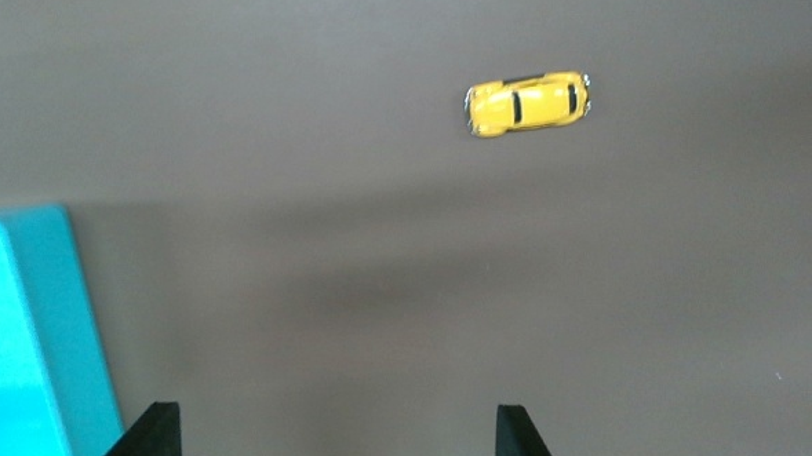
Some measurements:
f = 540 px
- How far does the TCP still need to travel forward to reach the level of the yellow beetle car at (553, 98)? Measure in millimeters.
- 319 mm ahead.
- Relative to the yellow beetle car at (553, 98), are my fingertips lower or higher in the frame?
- In the frame, the fingertips appear lower than the yellow beetle car at (553, 98).
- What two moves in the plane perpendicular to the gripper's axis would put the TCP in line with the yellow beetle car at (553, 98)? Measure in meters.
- Go 0.167 m right and 0.137 m up.
